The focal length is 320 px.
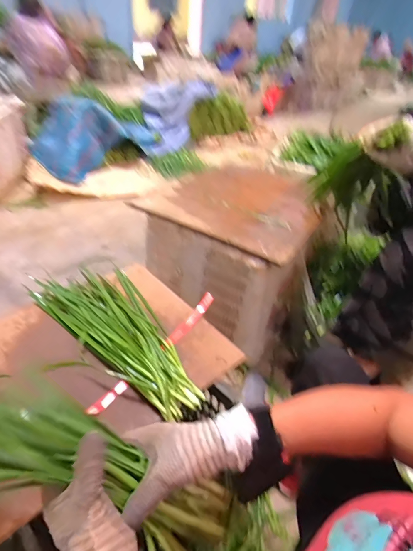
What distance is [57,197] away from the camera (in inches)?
68.44

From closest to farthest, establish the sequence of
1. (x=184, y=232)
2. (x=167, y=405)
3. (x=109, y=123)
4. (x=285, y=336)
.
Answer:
(x=167, y=405), (x=184, y=232), (x=285, y=336), (x=109, y=123)

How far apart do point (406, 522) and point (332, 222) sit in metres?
0.931

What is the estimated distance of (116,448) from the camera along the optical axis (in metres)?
0.350

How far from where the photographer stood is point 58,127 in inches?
79.15

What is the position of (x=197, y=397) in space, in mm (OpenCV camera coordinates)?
(-16, 202, 537)

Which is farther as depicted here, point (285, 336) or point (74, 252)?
point (74, 252)

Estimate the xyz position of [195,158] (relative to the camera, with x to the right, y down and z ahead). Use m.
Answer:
(-0.080, -0.823, 2.274)

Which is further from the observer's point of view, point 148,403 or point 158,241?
point 158,241

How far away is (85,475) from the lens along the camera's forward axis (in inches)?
11.27

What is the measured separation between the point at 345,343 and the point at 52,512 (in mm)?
690

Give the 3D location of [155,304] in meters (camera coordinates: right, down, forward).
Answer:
(-0.114, 0.064, 0.715)

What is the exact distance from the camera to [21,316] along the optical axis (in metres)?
0.661

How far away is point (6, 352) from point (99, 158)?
1.759 meters

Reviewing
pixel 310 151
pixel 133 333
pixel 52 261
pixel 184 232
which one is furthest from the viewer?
pixel 310 151

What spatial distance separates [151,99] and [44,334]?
2.301 m

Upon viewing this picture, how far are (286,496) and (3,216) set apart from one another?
5.489 feet

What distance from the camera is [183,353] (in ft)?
1.995

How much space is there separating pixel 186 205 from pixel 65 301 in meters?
0.459

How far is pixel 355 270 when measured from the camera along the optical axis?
98.0 cm

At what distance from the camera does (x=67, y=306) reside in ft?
2.188

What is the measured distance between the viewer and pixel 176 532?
1.183ft

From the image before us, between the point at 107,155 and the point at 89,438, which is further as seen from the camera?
the point at 107,155
